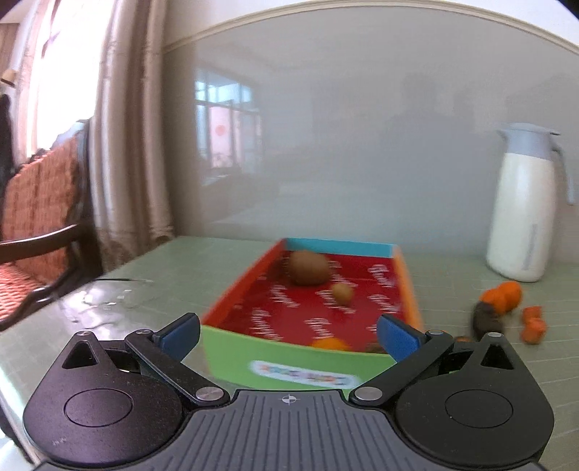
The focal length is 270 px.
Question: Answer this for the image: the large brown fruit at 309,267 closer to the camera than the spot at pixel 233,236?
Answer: Yes.

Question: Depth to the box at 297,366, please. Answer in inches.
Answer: 6.9 in.

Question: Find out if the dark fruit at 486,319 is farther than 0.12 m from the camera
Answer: Yes.

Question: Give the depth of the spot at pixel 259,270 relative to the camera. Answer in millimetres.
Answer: 318 mm.

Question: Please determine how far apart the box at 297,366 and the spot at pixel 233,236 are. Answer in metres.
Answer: 0.499 m.

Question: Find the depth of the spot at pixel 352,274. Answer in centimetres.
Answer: 38.9 cm.

